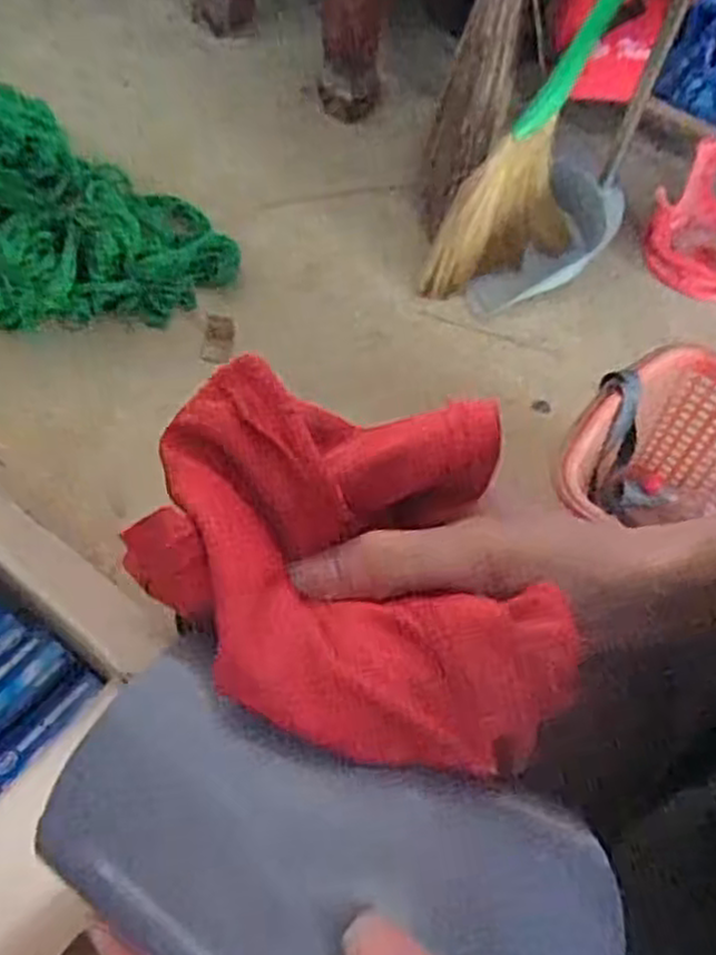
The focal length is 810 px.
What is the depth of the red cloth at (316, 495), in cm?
23.9
